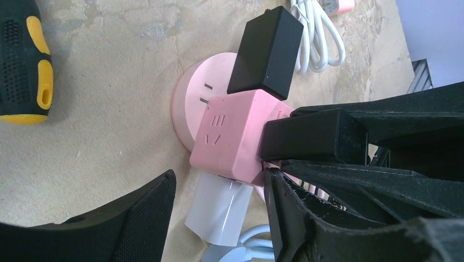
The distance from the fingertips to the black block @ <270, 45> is 10.0 cm.
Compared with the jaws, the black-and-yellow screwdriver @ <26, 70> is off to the left.
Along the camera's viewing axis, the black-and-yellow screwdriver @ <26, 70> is 12.6 cm out.
